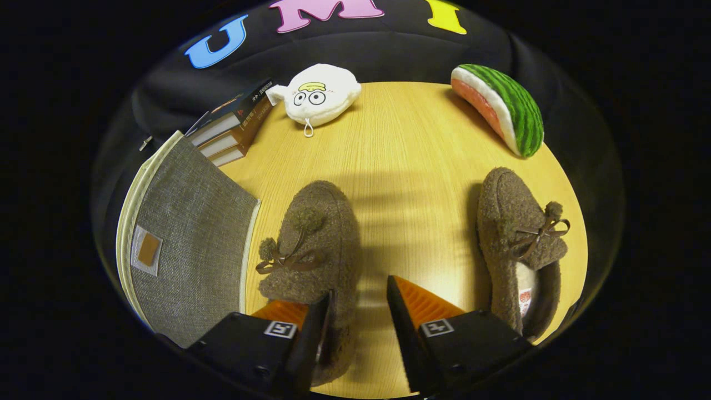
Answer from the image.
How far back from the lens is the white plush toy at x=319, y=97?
Around 26.9 cm.
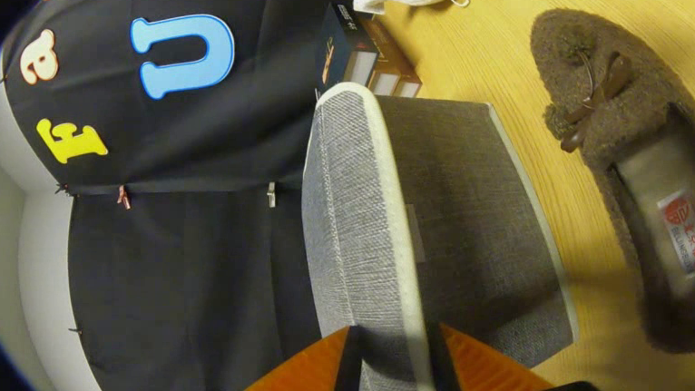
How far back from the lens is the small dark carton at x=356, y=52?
Around 34.6 cm.
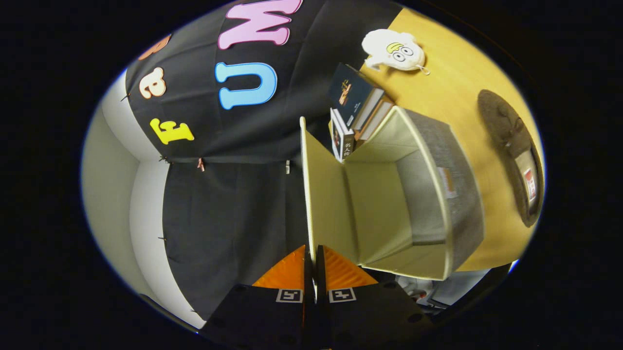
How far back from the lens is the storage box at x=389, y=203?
Around 32.4 cm.
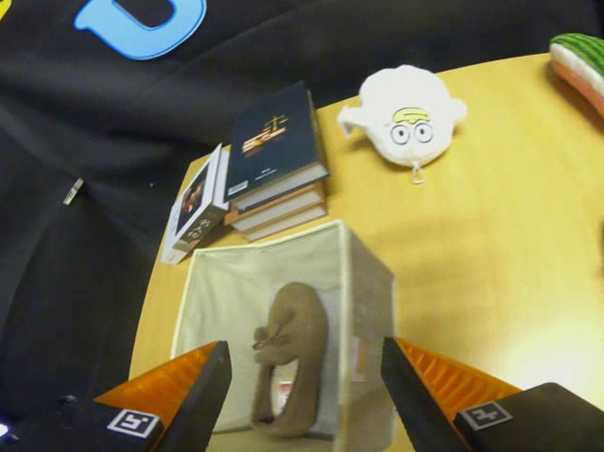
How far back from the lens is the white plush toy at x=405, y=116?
Around 40.4 cm.
